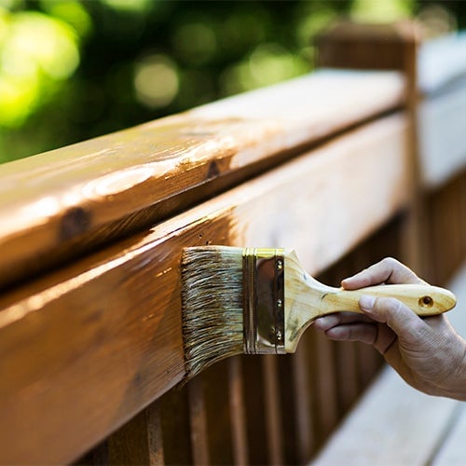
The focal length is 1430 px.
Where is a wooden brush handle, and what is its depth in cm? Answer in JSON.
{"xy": [399, 292], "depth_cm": 103.5}
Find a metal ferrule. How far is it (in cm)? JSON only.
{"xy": [264, 301], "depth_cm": 103.4}
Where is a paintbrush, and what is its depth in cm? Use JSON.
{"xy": [267, 302], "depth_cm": 103.4}
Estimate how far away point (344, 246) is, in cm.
137.2
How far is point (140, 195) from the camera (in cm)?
94.3
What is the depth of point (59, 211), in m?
0.857
